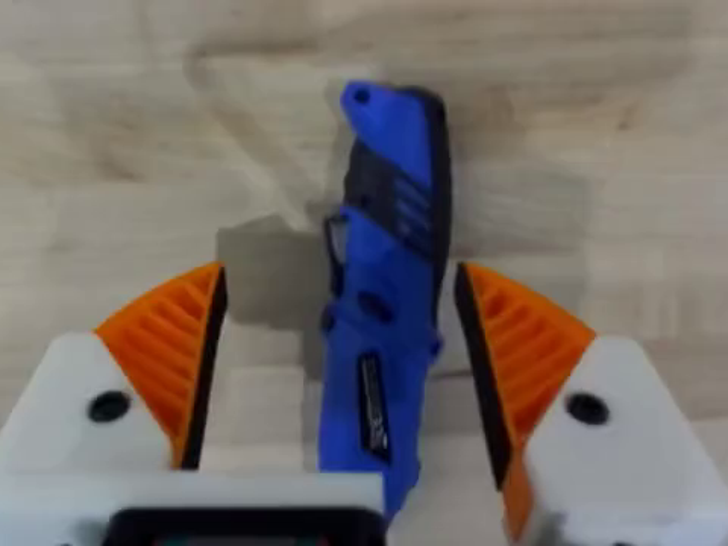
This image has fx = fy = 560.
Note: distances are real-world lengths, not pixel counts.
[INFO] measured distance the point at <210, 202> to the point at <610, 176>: 193 mm
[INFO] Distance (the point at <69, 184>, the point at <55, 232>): 25 mm
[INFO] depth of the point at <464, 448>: 295 mm
